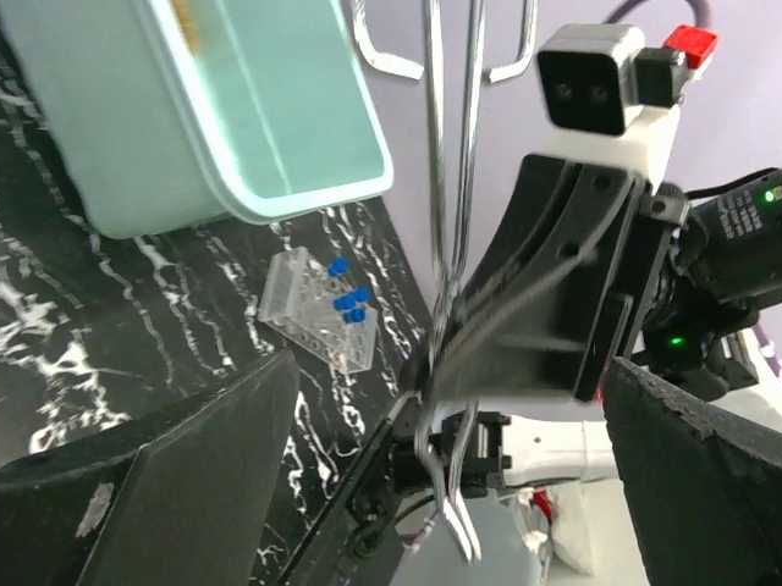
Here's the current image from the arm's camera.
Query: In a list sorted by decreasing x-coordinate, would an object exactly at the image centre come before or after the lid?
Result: Before
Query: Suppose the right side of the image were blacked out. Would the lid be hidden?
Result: No
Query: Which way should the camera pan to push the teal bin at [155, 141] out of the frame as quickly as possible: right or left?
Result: Right
